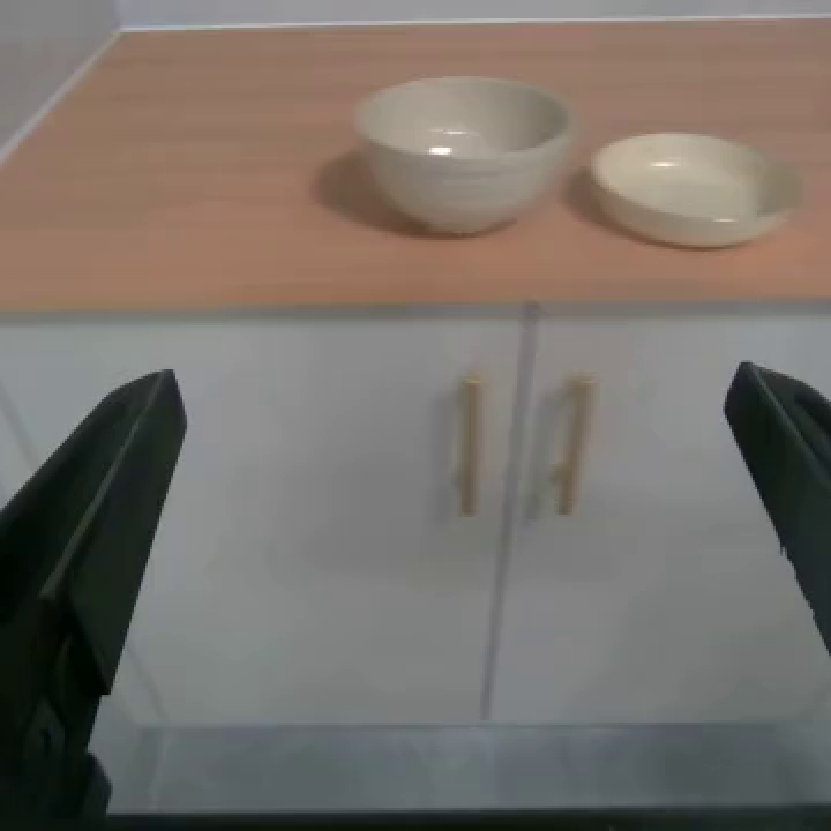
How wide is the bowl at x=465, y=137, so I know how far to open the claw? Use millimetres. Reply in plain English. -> My estimate is 120 mm.
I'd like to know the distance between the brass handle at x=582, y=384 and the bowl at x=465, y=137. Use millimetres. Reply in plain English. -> Straight line: 199 mm.
